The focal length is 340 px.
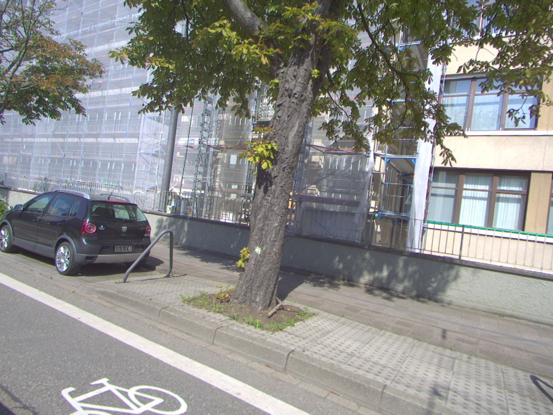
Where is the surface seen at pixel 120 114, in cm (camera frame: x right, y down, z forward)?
(-1182, -676, 2642)

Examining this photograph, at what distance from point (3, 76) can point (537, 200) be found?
63.1 feet

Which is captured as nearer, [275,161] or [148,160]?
[275,161]

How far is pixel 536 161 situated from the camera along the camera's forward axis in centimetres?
1384

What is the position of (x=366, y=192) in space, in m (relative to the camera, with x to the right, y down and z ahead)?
(3.40, -0.56, 12.70)

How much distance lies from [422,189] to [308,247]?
6.80m

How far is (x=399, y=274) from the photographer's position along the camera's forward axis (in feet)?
25.4

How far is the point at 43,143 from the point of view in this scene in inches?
1266

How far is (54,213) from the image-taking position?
713 cm

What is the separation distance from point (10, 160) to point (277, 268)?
41.0 metres

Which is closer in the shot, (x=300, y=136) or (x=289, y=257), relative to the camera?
(x=300, y=136)

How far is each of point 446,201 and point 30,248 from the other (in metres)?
15.8

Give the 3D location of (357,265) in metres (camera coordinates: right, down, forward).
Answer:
(1.99, 1.36, 8.26)

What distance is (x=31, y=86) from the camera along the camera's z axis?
35.7 feet

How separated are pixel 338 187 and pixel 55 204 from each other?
945 centimetres

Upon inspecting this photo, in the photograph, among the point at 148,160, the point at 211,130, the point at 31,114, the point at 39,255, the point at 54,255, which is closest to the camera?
the point at 54,255

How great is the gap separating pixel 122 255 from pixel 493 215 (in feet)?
48.8

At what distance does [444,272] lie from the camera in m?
7.24

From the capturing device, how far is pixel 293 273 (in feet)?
28.2

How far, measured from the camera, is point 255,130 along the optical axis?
4822 millimetres

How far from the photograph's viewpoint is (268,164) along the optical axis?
4789 mm

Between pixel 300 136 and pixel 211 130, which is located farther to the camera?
pixel 211 130

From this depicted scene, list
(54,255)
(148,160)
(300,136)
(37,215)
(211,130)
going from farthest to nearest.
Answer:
(148,160)
(211,130)
(37,215)
(54,255)
(300,136)
